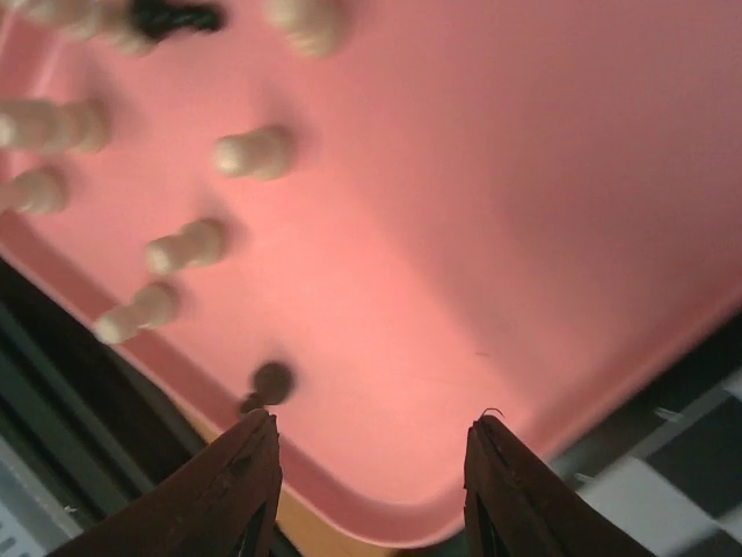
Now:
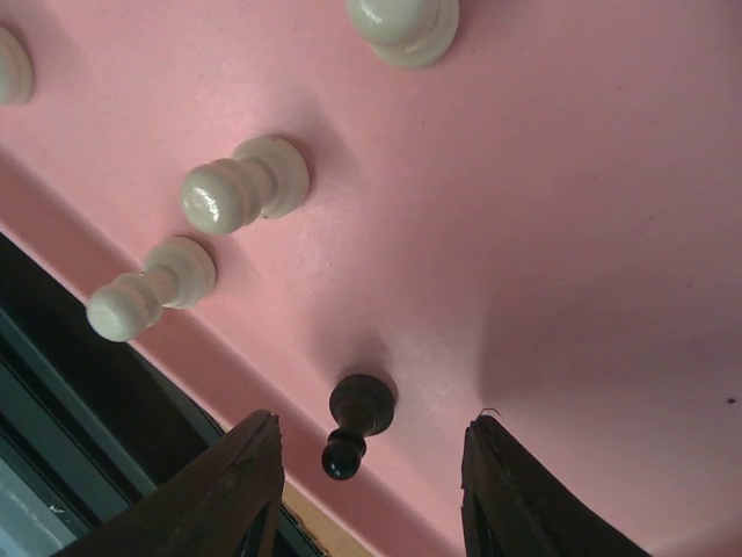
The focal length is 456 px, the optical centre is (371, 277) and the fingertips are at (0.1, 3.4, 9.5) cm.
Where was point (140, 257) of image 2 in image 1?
[129, 298]
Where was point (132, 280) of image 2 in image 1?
[122, 309]
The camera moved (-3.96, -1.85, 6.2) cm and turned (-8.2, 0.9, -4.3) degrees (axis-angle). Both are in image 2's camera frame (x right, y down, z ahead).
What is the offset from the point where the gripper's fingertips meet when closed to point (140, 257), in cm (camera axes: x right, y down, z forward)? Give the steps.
In image 1: (129, 298)
Lens distortion: small
With the camera's turn undone = (129, 298) rotated by (8.2, -0.9, 4.3) degrees = (120, 214)
Shift in y = 214 - 257 = -43 px
Pixels from centre = 214 - 277 = -63 px
Depth = (focal length × move down - pixels from centre × move ahead) / shift = (456 × (-1.85) - (-63) × 6.2) / (-43) = (-843.6 - (-390.6)) / (-43) = -453 / (-43) = 10.5 cm
Right of the camera = (x - centre x) × depth / focal length = (140 - 371) × 10.5 / 456 = -5.3 cm
Down from the camera = (y - centre y) × depth / focal length = (257 - 277) × 10.5 / 456 = -0.5 cm
From the fingertips = (right, down, depth) - fingertips = (-5.3, -0.5, 10.5) - (0.1, 3.4, 9.5) = (-5.4, -3.9, 1.0) cm
Is that point where the fingertips would close? no
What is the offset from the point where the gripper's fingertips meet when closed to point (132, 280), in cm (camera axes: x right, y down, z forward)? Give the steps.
In image 1: (122, 309)
Lens distortion: small
With the camera's turn undone = (122, 309) rotated by (8.2, -0.9, 4.3) degrees = (113, 224)
Shift in y = 224 - 280 = -56 px
Pixels from centre = 224 - 277 = -53 px
Depth = (focal length × move down - pixels from centre × move ahead) / shift = (456 × (-1.85) - (-53) × 6.2) / (-56) = (-843.6 - (-328.6)) / (-56) = -515 / (-56) = 9.2 cm
Right of the camera = (x - centre x) × depth / focal length = (132 - 371) × 9.2 / 456 = -4.8 cm
Down from the camera = (y - centre y) × depth / focal length = (280 - 277) × 9.2 / 456 = 0.1 cm
From the fingertips = (right, down, depth) - fingertips = (-4.8, 0.1, 9.2) - (0.1, 3.4, 9.5) = (-4.9, -3.3, -0.3) cm
Is that point where the fingertips would close? no
